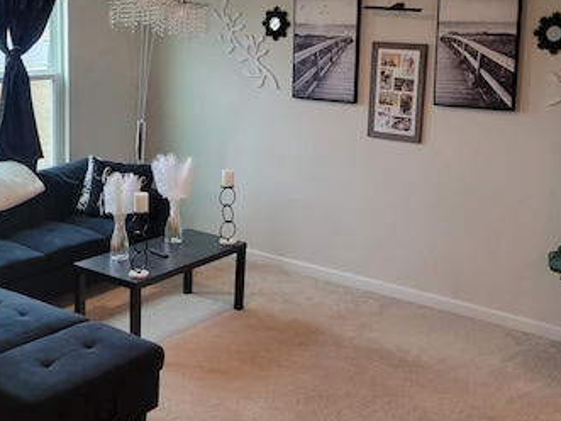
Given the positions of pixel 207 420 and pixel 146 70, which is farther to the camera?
pixel 146 70

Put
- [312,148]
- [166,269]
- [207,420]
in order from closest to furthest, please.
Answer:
[207,420] → [166,269] → [312,148]

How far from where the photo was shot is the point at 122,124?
6.13 m

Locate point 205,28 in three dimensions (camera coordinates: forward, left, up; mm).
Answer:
(5075, 491, 1199)

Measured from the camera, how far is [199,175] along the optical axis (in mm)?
6076

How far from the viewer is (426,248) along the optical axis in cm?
511

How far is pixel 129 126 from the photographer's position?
6.20 m

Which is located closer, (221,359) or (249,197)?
(221,359)

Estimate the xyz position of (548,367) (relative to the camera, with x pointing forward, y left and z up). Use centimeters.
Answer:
(437, -144, -84)

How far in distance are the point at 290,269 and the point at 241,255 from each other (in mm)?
886

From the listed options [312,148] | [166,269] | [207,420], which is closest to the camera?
[207,420]

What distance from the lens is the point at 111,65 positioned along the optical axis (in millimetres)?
5913

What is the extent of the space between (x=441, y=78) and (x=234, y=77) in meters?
1.62

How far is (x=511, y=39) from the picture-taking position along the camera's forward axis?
451 centimetres

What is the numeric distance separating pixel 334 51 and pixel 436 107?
792mm

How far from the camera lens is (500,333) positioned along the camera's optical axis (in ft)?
15.7

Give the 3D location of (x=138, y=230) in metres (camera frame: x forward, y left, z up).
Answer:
(5.07, 0.92, -0.12)

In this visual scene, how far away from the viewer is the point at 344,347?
450 centimetres

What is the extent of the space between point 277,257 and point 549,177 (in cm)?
206

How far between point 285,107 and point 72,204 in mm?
1624

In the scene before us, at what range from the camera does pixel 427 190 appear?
5.02 metres

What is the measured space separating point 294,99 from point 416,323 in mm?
1728

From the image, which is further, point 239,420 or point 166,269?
point 166,269
